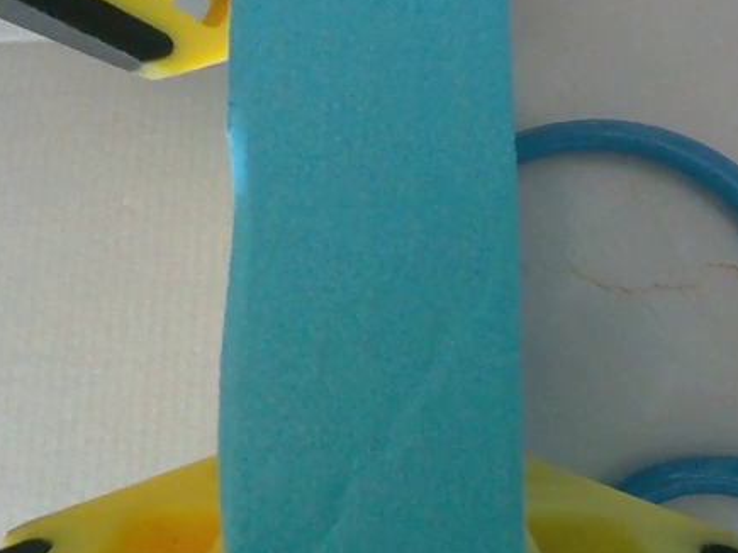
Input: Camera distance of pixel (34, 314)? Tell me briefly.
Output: Looks like 23.2 cm.
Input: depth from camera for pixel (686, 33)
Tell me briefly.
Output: It's 17.6 cm away.
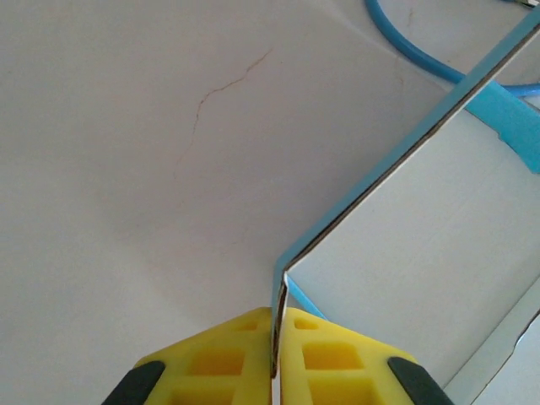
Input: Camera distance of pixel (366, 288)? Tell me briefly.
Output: Looks like 22.8 cm.
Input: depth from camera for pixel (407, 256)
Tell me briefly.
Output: It's 23.2 cm away.
